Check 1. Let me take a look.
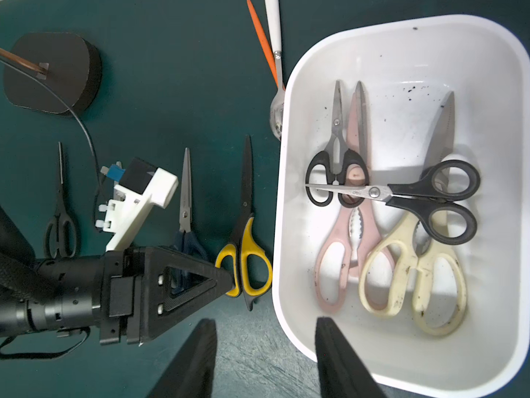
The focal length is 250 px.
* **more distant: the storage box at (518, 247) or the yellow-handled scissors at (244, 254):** The yellow-handled scissors.
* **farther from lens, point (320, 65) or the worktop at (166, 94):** The worktop at (166, 94).
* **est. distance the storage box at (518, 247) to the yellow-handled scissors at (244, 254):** 8.6 inches.
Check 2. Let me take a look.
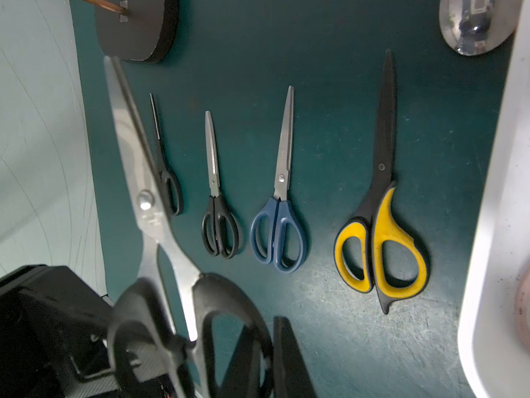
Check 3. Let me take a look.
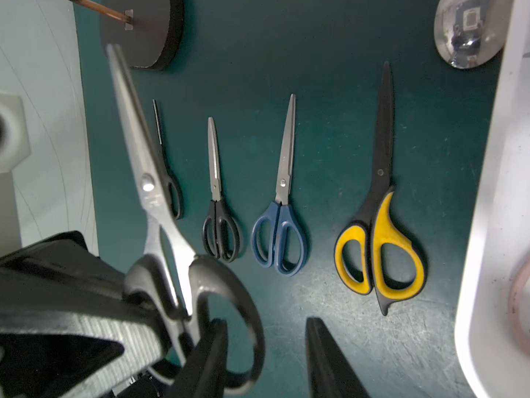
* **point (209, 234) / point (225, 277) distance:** 9.7 inches.
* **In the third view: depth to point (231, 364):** 13.0 inches.
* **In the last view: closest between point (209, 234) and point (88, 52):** Point (209, 234).
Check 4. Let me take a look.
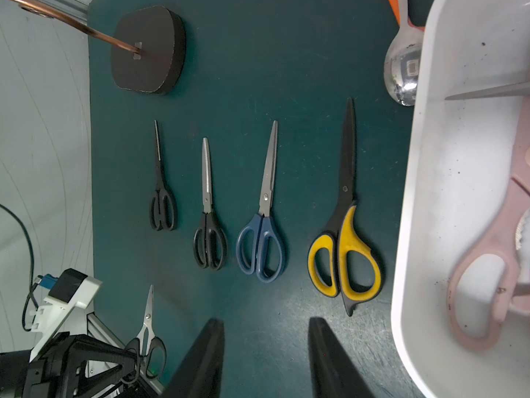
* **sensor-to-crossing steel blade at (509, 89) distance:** 6.3 inches.
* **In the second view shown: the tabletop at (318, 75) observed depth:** 8.4 inches.
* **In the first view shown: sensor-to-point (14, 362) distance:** 15.4 inches.
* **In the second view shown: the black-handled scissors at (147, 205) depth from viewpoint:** 3.8 inches.
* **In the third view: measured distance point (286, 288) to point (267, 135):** 6.0 inches.
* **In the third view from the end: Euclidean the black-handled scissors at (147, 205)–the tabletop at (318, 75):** 7.1 inches.
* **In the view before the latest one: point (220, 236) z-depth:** 12.1 inches.
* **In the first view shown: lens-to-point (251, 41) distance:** 12.0 inches.
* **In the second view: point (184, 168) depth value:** 13.5 inches.
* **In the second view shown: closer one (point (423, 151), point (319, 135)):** Point (423, 151).
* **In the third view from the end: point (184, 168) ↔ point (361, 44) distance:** 9.8 inches.
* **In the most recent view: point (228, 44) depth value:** 12.5 inches.
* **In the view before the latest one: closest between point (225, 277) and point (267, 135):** Point (225, 277).
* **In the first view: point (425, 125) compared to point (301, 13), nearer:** Point (425, 125).
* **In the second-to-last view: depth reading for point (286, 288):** 10.5 inches.
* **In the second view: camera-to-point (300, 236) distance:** 9.4 inches.
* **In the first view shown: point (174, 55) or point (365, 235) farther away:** Point (174, 55).
